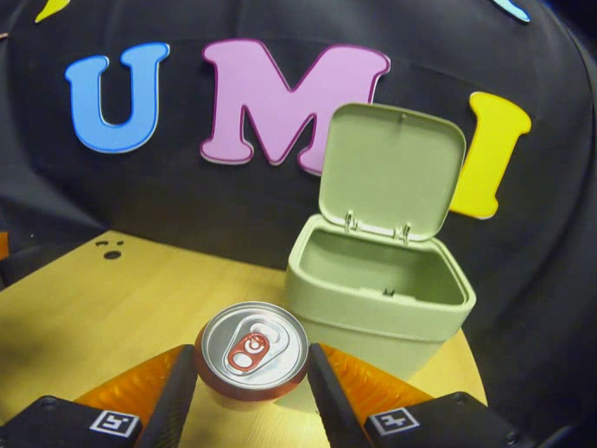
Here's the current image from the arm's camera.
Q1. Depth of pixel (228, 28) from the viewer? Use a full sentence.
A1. The estimated depth of pixel (228, 28) from the camera is 39.7 cm.

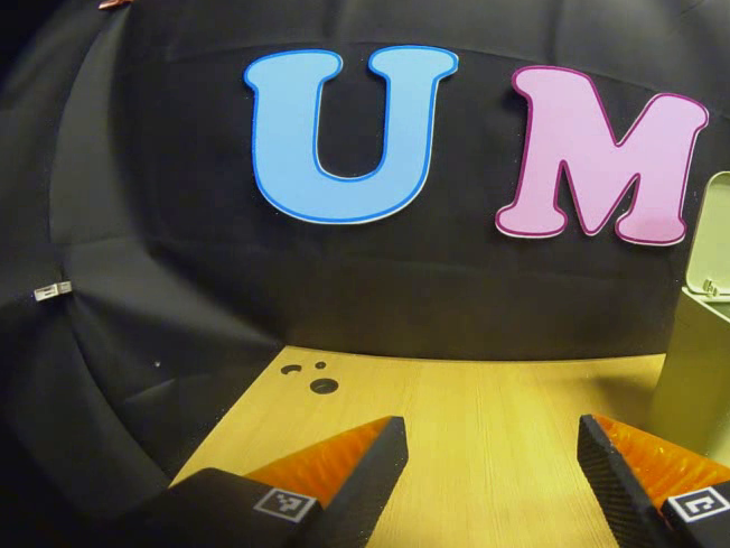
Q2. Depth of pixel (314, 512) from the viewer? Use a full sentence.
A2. The estimated depth of pixel (314, 512) from the camera is 7.5 cm.

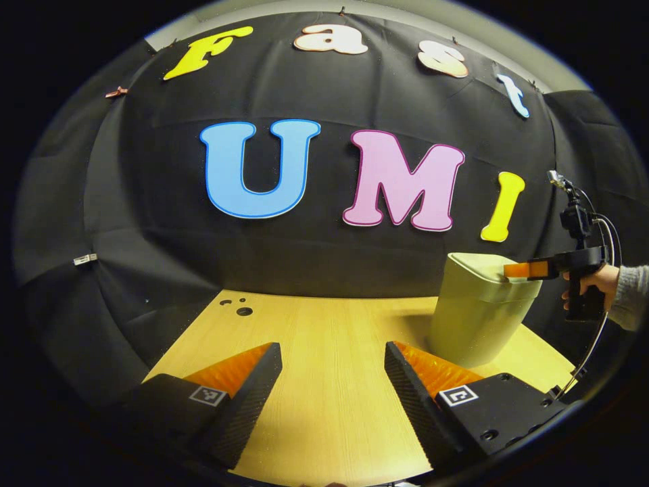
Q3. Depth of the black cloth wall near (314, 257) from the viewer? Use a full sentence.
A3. The estimated depth of the black cloth wall near (314, 257) from the camera is 62.7 cm.

